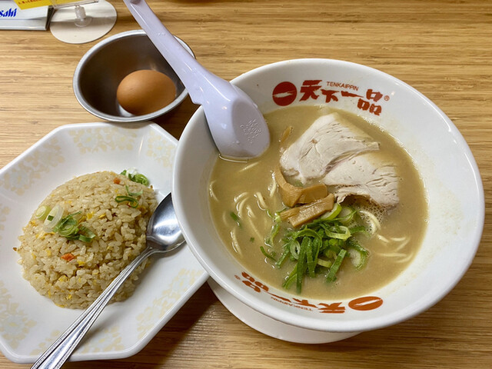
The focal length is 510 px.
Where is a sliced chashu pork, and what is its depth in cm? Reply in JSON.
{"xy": [341, 162], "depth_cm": 36.9}
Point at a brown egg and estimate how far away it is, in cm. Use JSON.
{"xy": [145, 91], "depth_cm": 43.2}
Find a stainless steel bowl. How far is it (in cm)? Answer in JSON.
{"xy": [114, 68], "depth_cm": 47.4}
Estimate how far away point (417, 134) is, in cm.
35.9
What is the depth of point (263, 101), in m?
0.381
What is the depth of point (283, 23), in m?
0.506
